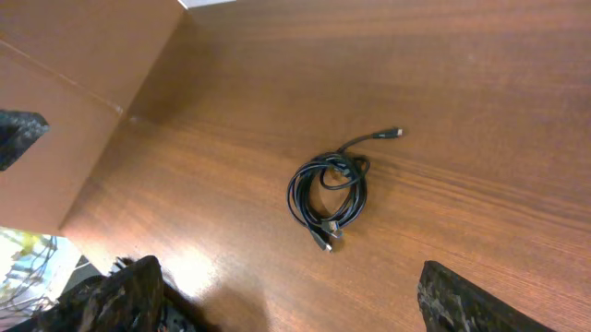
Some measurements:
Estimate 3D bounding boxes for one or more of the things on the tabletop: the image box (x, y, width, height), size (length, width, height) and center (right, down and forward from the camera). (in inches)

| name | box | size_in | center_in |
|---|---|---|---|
| black USB cable | [286, 128, 117, 124] | [8.3, 4.9, 1.0] | [3.0, 0.4, 18.4] |

